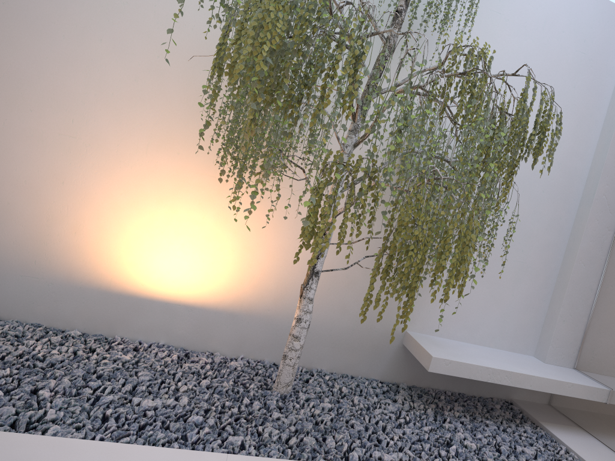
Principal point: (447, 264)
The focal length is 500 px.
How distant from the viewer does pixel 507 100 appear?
12.9 feet

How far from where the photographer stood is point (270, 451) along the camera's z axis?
7.59 ft

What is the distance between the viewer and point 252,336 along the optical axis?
11.5 ft

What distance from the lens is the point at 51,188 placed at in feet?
9.93

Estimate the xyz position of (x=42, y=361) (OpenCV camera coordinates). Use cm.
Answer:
(-211, 50, 263)

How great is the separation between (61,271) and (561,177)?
3539mm

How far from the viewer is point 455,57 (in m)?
2.54

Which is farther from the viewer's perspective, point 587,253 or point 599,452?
point 587,253

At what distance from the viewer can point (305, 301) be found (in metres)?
3.04

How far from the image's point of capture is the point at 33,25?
290cm

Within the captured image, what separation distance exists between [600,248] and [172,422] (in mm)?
3223

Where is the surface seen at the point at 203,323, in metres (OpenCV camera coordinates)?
(-1.65, 0.40, 3.40)

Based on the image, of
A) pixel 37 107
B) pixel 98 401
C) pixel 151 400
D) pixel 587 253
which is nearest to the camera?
pixel 98 401

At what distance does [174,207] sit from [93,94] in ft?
2.59

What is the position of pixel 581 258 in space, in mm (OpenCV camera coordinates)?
(1073, -51, 4108)

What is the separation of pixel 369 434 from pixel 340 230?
3.95 ft

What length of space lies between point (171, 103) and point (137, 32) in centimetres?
44

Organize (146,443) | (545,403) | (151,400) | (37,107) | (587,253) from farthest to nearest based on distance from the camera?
1. (545,403)
2. (587,253)
3. (37,107)
4. (151,400)
5. (146,443)

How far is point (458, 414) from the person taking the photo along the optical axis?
11.6ft

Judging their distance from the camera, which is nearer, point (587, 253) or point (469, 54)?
point (469, 54)

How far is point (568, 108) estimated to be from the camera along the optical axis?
411 centimetres

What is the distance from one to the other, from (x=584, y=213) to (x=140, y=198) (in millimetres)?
3202

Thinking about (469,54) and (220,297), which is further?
(220,297)
